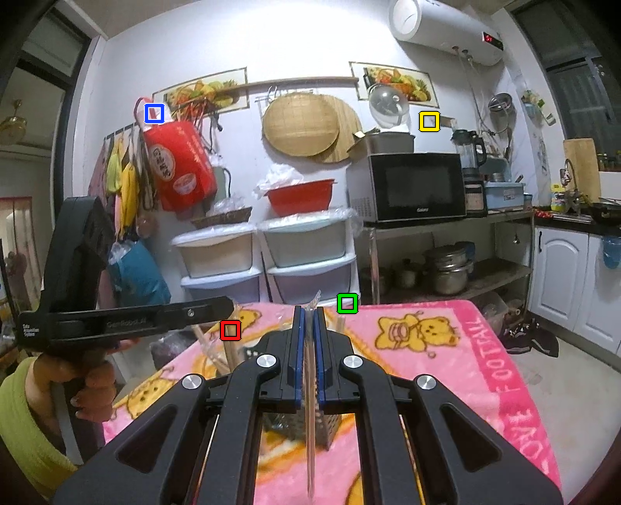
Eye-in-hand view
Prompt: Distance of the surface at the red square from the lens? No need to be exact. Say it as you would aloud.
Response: Nineteen centimetres

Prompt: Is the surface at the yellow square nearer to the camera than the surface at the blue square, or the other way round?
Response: The surface at the blue square

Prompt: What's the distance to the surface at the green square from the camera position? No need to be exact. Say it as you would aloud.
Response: Ninety centimetres

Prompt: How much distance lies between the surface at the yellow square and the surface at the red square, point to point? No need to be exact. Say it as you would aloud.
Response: One hundred fifty-six centimetres

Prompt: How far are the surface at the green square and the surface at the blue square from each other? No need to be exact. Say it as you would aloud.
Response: One hundred ten centimetres

